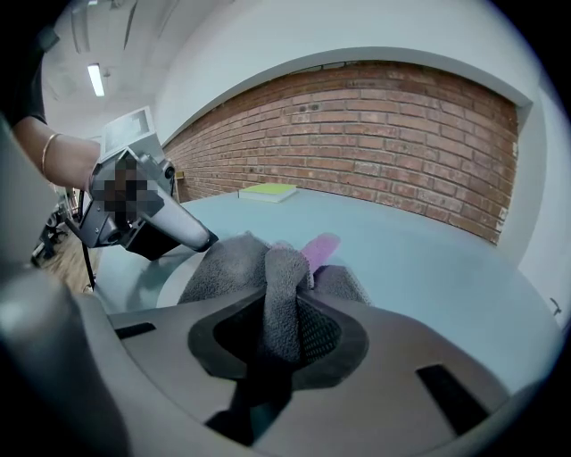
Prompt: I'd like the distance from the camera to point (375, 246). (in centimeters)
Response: 22.7 centimeters.

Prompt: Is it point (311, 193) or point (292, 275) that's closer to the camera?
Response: Point (292, 275).

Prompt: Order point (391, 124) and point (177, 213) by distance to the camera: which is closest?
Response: Point (177, 213).

